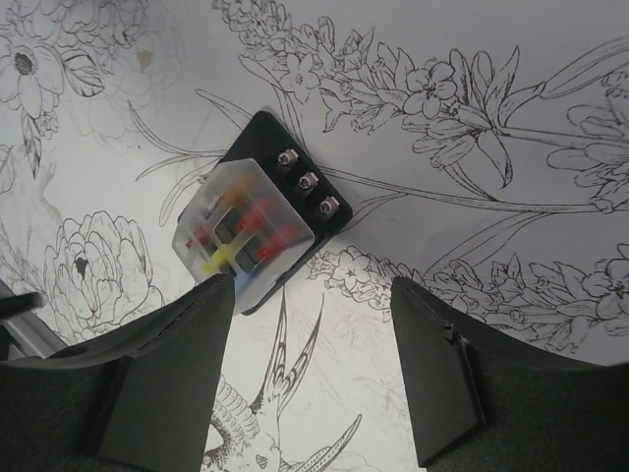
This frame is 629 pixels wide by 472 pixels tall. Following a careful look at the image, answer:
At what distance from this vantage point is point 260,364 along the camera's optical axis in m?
0.215

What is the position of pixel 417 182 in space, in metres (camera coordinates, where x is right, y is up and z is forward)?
(0.042, 0.024, 0.163)

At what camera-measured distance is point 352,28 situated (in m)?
0.167

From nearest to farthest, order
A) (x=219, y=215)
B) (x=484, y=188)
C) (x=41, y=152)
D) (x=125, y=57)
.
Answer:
(x=484, y=188), (x=219, y=215), (x=125, y=57), (x=41, y=152)

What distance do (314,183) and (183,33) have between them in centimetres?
11.7

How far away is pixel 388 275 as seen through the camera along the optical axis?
0.573 feet

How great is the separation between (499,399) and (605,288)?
10.5 centimetres

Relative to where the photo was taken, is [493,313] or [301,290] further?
[301,290]

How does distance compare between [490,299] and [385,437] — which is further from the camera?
[385,437]

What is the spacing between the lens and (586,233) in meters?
0.138

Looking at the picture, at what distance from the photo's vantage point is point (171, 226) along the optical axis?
9.16 inches

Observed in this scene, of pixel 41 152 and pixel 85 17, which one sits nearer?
pixel 85 17

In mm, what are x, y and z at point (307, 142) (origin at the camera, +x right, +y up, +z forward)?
(-5, 46, 184)

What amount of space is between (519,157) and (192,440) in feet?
0.474

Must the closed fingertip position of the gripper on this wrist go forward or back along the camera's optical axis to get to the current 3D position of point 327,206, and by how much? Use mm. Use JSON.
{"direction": "forward", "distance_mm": 27}

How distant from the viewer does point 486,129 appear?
5.86 inches

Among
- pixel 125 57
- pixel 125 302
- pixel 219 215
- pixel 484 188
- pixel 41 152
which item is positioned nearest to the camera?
pixel 484 188

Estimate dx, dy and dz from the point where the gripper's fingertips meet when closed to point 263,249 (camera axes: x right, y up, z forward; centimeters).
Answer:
(-1.8, 1.3, 2.0)

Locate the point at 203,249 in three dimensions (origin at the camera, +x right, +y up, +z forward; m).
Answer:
(-0.054, -0.005, 0.185)

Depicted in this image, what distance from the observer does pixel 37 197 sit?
295 millimetres

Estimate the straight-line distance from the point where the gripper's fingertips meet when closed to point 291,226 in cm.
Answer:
3.0

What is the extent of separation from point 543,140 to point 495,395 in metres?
0.112

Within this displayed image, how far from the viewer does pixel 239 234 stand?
0.174 meters

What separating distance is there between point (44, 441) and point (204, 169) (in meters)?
0.178

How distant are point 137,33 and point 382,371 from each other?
0.233 m

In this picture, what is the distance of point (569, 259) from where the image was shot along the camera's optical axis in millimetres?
142

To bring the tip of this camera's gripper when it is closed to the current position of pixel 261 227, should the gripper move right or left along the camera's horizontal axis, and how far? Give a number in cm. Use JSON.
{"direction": "left", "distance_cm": 1.9}
